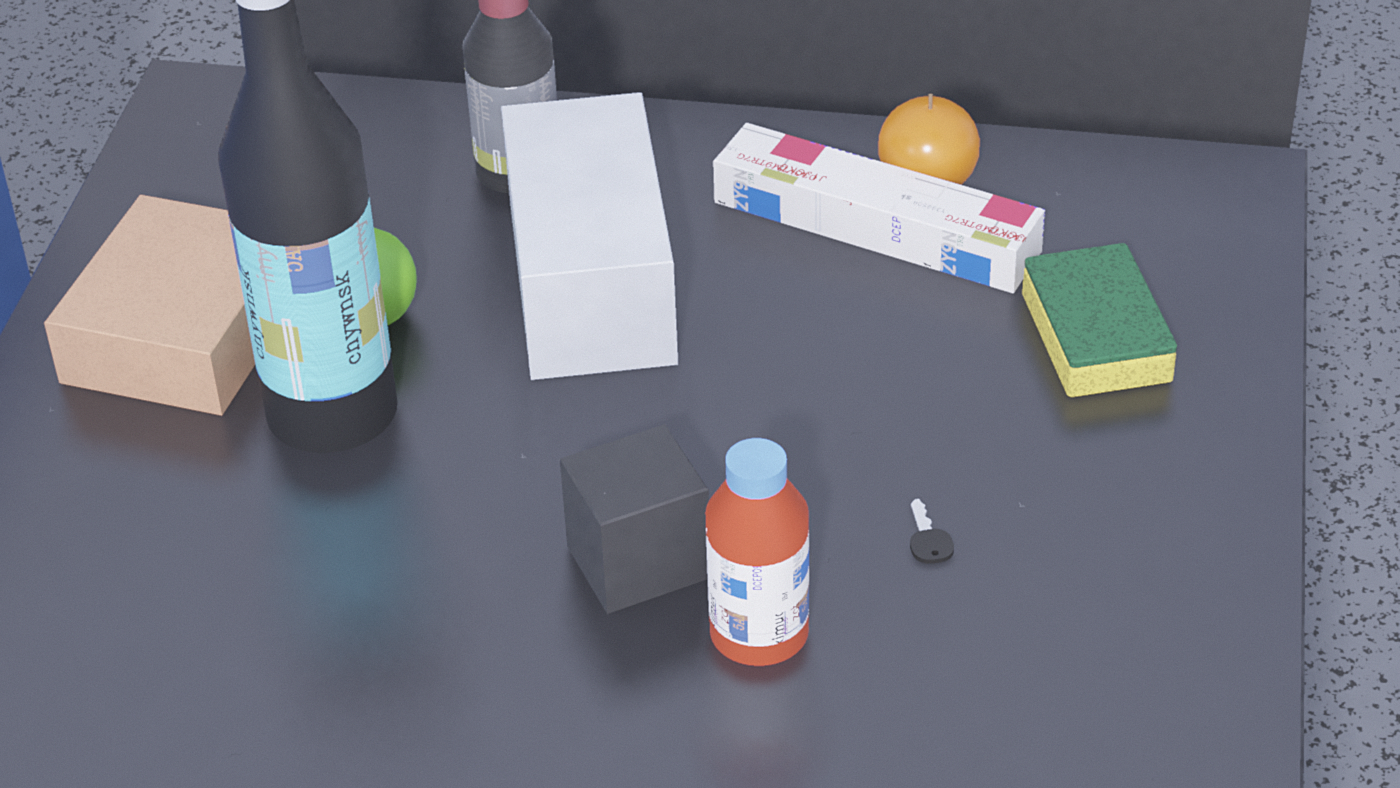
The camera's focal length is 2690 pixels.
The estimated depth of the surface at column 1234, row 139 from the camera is 6.7 feet.
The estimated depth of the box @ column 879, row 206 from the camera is 5.3 feet.
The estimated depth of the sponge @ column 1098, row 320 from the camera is 5.1 feet.
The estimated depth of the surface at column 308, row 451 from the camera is 5.0 feet.
